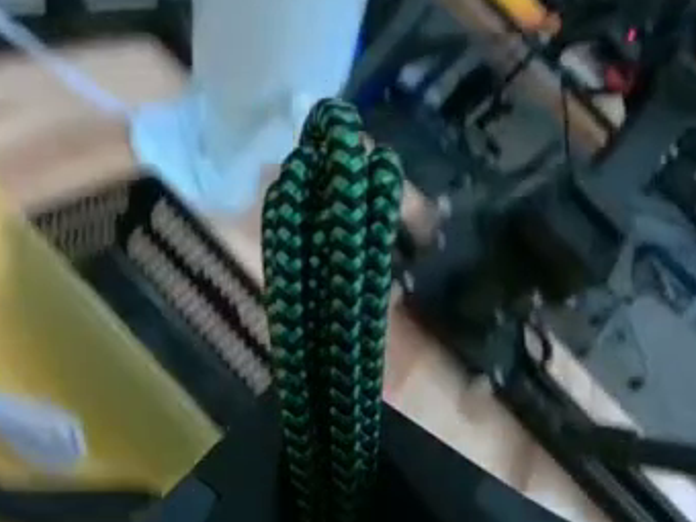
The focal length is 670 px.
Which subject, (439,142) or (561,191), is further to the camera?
(439,142)

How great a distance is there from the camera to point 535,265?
1.773ft

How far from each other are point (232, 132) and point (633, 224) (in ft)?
1.006

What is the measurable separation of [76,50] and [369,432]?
0.481 m

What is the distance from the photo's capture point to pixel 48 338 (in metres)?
0.281

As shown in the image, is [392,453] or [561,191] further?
[561,191]

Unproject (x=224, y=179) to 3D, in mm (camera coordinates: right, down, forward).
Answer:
(-88, -57, 464)

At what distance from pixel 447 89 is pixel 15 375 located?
2.831 metres

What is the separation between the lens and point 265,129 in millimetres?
425

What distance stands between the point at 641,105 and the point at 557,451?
0.313 meters

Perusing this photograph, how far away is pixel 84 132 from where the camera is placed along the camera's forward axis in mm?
431

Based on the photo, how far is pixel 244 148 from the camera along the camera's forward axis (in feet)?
1.441

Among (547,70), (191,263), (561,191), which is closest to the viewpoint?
(191,263)

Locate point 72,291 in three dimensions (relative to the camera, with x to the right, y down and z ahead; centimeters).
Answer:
(-11.6, 1.3, 26.7)

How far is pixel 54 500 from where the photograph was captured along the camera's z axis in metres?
0.246

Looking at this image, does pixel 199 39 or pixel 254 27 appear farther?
pixel 199 39

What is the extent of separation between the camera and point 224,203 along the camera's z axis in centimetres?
47.5

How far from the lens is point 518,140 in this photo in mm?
2962

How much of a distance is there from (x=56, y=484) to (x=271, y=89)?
0.841 ft

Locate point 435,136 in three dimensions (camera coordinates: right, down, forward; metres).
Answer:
(0.348, -0.514, 2.864)

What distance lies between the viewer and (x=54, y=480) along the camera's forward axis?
260 millimetres

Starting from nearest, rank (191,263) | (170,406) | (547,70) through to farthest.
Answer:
(170,406), (191,263), (547,70)
